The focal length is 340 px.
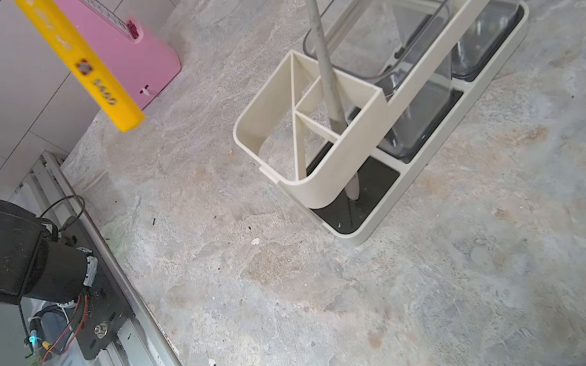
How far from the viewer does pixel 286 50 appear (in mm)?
430

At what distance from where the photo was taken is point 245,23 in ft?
1.614

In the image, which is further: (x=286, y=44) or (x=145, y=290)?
(x=286, y=44)

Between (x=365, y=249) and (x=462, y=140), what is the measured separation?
4.48 inches

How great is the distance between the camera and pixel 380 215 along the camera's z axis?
284mm

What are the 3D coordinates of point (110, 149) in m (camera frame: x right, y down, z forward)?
(-0.288, -0.047, 0.526)

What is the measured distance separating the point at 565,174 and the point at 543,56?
98 millimetres

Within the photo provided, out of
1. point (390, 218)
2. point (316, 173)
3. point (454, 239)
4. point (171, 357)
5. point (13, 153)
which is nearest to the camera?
point (316, 173)

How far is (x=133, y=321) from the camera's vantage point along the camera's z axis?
0.367 m

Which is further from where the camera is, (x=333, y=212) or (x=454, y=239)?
(x=333, y=212)

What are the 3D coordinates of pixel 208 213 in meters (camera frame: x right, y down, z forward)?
(-0.097, 0.034, 0.382)

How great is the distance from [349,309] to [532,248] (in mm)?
133

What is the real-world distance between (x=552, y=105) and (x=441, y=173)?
8.9cm

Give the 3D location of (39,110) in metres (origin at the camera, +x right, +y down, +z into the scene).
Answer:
(-0.459, -0.121, 0.598)

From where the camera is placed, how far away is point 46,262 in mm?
365

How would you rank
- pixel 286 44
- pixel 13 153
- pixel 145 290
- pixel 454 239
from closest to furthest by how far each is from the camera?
pixel 454 239 → pixel 145 290 → pixel 286 44 → pixel 13 153

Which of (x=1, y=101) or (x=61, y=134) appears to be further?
(x=61, y=134)

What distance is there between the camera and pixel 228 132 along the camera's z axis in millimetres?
420

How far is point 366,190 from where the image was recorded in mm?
291

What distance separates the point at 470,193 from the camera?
269 mm

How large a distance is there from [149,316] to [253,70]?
302 mm

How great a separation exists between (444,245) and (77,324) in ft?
1.320

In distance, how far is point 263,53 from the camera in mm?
447
